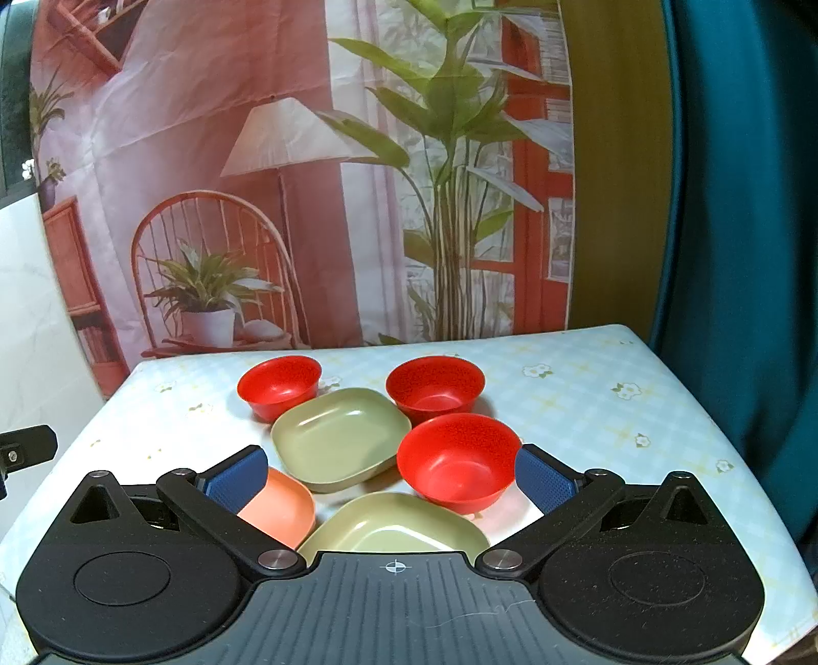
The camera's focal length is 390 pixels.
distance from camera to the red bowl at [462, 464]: 38.6 centimeters
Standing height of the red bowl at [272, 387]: 4.7 centimeters
